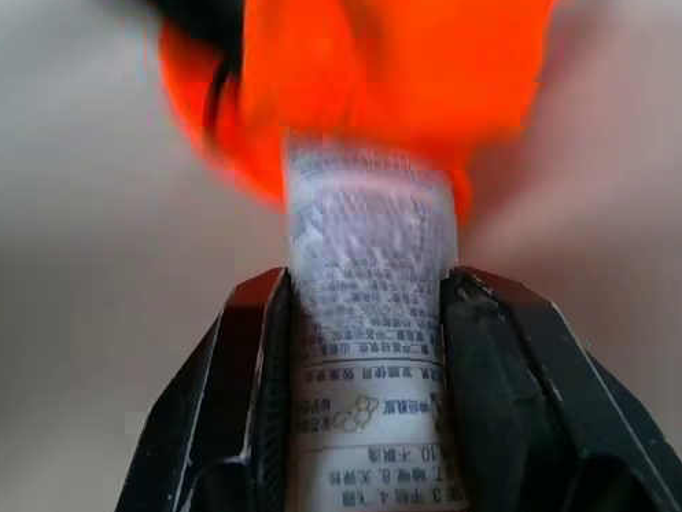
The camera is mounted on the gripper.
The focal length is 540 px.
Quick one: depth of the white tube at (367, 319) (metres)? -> ~0.081 metres
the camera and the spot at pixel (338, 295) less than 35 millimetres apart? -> no
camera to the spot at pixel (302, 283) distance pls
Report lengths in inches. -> ~3.4 inches
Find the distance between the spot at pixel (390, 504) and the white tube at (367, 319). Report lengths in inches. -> ~1.0 inches
